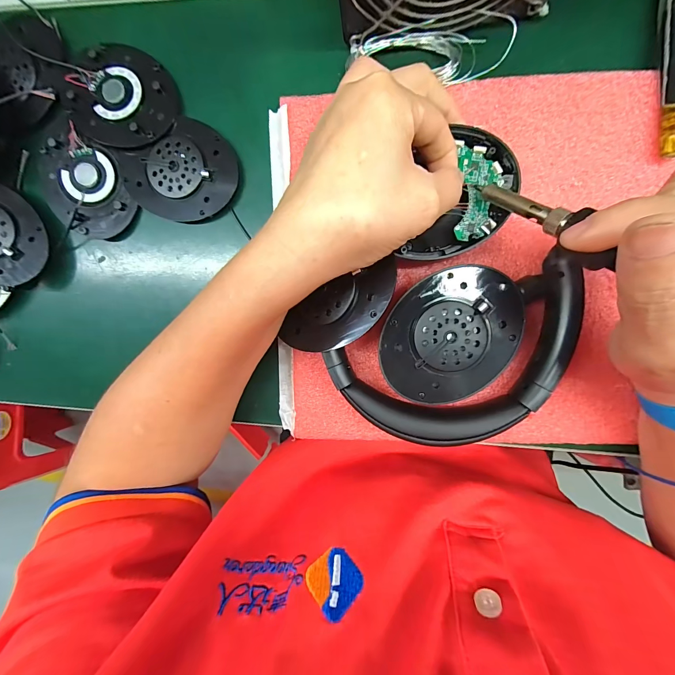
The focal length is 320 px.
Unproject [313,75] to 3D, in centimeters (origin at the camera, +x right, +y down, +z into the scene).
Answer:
(-1.7, -17.9, 22.1)

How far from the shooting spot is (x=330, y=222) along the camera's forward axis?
0.134 meters

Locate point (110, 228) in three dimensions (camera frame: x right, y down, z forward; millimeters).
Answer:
(-167, -80, 240)

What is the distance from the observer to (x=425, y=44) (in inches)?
8.01

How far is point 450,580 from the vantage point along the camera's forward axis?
0.161 m

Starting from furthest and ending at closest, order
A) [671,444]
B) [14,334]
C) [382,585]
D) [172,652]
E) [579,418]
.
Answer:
1. [14,334]
2. [579,418]
3. [671,444]
4. [382,585]
5. [172,652]

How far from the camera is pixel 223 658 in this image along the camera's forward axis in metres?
0.136

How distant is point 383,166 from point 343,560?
0.621 feet

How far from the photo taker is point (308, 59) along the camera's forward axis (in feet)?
0.725

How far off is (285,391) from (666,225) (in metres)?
0.215

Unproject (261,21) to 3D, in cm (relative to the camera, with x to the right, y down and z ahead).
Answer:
(-5.1, -21.3, 21.9)

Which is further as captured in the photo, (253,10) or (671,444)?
(253,10)

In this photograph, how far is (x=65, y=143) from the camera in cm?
23.3

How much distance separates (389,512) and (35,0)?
0.423 metres

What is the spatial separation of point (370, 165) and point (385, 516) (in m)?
0.186

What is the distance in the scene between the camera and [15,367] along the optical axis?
0.892 ft

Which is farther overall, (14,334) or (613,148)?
(14,334)

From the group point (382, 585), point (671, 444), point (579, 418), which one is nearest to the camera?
point (382, 585)

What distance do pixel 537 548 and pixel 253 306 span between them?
201 mm

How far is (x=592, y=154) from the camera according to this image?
0.651 feet

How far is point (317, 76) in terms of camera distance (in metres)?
0.221

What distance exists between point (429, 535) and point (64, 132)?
0.363 metres

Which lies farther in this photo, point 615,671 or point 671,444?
point 671,444
